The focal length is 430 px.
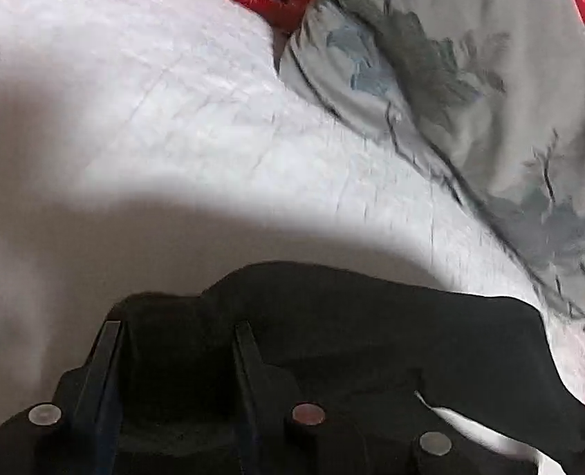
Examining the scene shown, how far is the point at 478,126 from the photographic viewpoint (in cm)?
36.2

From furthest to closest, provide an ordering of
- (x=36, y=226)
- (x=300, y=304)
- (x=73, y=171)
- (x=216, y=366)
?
(x=73, y=171) → (x=36, y=226) → (x=300, y=304) → (x=216, y=366)

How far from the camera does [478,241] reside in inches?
17.42

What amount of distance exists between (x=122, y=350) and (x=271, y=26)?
0.397 m

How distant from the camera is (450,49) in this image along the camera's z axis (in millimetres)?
304

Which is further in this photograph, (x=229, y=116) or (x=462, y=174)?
(x=462, y=174)

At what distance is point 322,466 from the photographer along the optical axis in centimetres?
6.8

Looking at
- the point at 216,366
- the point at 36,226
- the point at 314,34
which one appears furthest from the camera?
the point at 314,34

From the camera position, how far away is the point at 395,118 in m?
0.390

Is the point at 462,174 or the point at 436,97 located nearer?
the point at 436,97

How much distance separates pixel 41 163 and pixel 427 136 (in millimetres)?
354

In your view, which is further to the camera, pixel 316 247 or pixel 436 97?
pixel 436 97

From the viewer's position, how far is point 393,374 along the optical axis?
17.2cm

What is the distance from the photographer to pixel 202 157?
0.271 metres

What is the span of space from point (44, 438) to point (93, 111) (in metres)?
0.227

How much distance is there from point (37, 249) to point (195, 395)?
0.435 feet

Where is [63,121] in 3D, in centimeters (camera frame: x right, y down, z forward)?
(-13.7, -7.2, 22.4)

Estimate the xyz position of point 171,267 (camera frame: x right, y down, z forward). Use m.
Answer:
(-0.068, 0.017, 0.232)

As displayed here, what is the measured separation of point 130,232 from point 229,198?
0.071 meters

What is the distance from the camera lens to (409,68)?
13.85 inches

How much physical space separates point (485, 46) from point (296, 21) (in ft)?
0.680

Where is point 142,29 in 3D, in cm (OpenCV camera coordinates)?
(-11.1, -16.5, 29.1)

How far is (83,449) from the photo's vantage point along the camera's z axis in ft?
0.221
